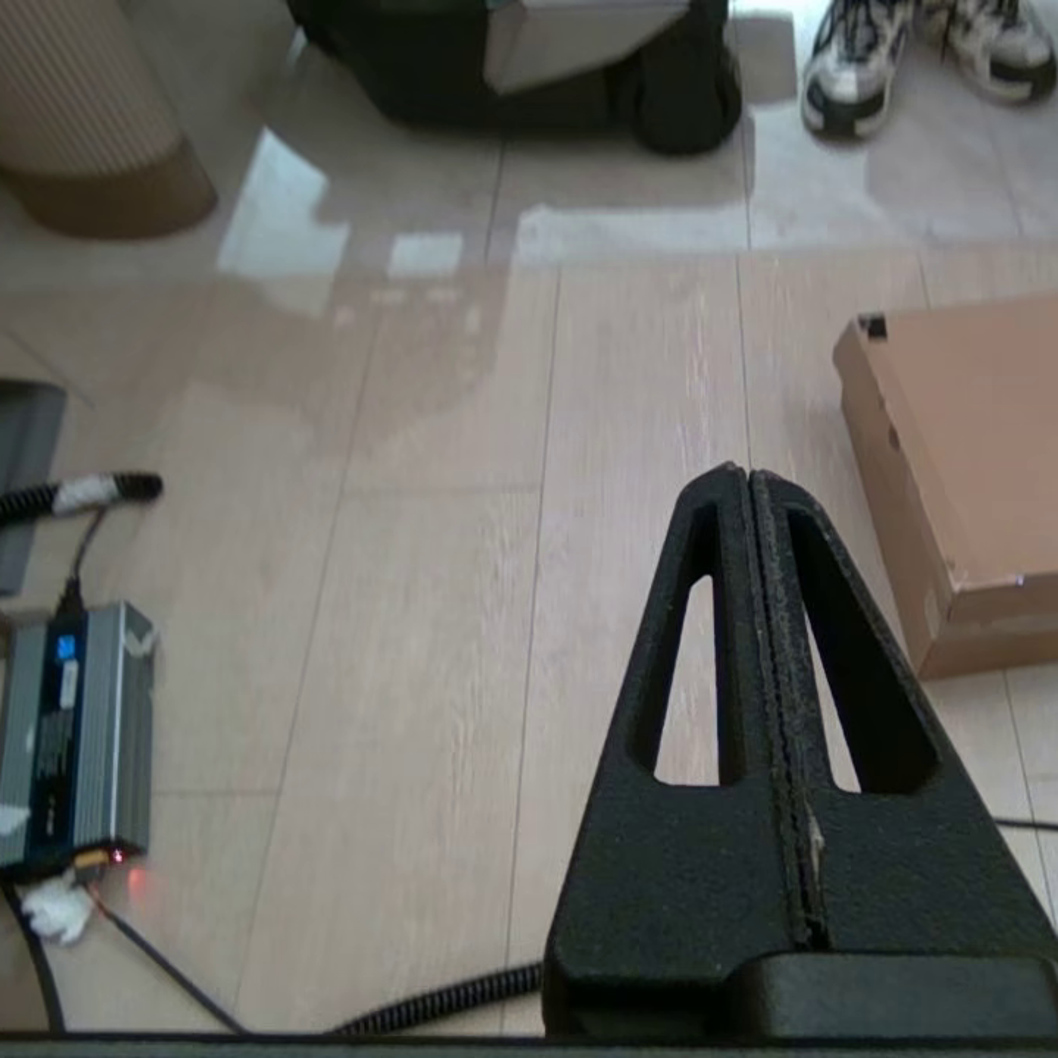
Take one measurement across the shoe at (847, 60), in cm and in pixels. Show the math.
Physical span ≈ 10.5 cm
Edges: (813, 51), (893, 74)
Span in the image = √((893 - 813)² + (74 - 51)²) = 83 px
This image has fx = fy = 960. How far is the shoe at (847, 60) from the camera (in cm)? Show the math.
Depth = focal length · physical span / span in the image = 960 · 10.5 / 83 = 121.4 cm
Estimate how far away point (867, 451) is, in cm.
86.5
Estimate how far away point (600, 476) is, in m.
0.944
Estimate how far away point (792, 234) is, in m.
1.100
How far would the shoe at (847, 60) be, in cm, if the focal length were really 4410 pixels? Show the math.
Depth = focal length · physical span / span in the image = 4410 · 10.5 / 83 = 557.9 cm
